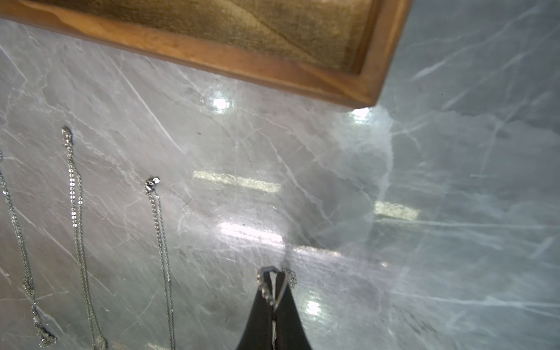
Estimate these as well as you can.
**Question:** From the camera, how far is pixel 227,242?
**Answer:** 125 millimetres.

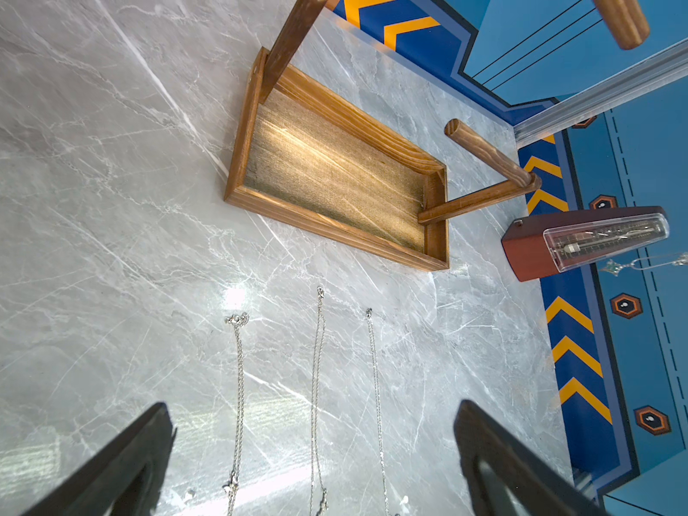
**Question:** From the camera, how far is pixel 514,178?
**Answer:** 318 millimetres.

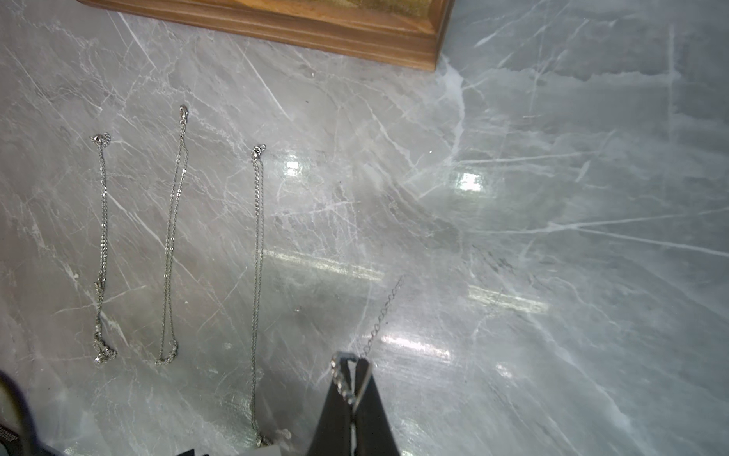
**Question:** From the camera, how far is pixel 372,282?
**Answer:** 178 millimetres.

